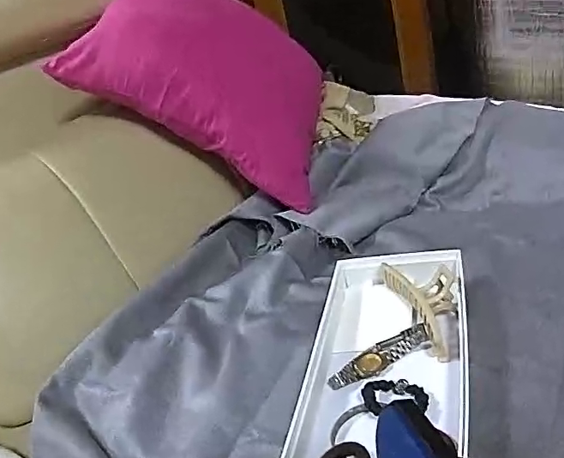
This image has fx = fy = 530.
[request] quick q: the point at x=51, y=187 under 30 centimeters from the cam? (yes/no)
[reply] no
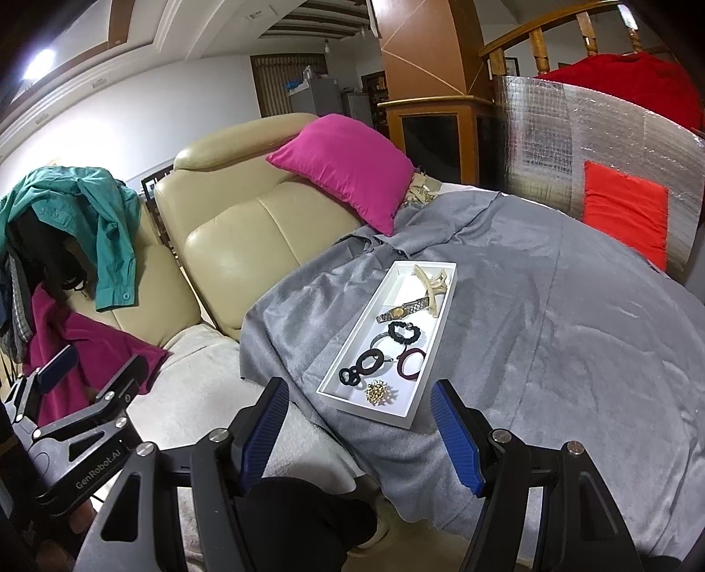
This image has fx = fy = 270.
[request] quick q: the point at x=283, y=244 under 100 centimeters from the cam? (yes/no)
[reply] yes
